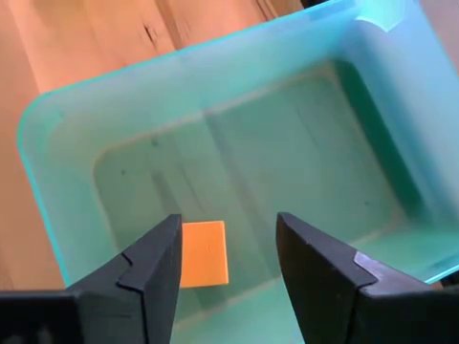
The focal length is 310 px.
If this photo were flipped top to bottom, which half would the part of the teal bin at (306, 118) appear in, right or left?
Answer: right
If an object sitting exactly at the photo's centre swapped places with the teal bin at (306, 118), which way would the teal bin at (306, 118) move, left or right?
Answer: left
